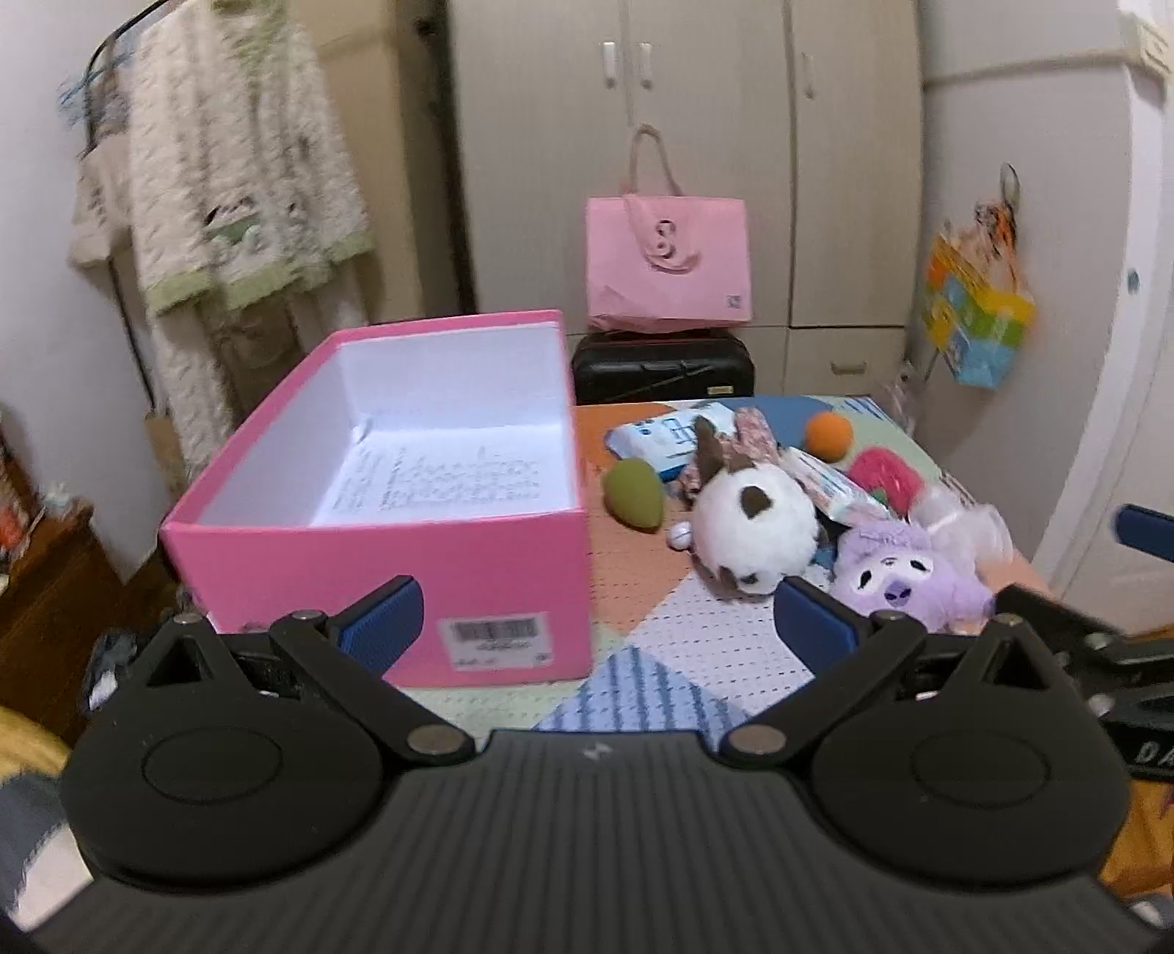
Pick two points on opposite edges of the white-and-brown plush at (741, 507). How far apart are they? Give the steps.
Real size ~ 7.2 cm
Endpoints: (703, 567), (771, 463)
Apparent size = sqrt((771 - 703)**2 + (567 - 463)**2) = 124 px
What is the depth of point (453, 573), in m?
0.213
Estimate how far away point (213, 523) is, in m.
0.244
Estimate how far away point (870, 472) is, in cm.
34.2
